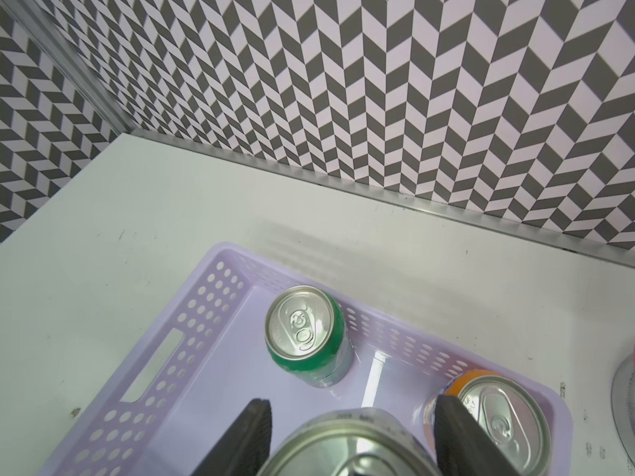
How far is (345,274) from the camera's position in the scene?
359 millimetres

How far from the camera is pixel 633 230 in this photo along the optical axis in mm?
286

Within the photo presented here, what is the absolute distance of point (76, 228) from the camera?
1.549 ft

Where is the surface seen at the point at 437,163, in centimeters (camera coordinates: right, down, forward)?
(15.1, -8.6, 34.1)

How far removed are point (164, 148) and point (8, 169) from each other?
23.8cm

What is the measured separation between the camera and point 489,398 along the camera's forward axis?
0.16m

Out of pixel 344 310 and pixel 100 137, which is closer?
pixel 344 310

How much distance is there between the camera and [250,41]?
0.34 metres

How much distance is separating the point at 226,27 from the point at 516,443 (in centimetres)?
44.8

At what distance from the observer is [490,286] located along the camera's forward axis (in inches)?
12.70

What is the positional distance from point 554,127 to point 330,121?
0.24 meters

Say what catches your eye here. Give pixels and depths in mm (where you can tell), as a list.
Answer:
- green can (305,337): 204 mm
- orange can (497,423): 157 mm
- silver-grey can (348,453)

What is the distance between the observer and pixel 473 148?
30.7 centimetres

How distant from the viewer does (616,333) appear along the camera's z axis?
0.27 m

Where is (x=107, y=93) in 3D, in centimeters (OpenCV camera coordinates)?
(-39.7, -25.6, 56.5)

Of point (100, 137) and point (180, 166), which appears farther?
point (100, 137)

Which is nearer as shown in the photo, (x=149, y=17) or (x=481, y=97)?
(x=481, y=97)

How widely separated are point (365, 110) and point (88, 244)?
1.485 feet
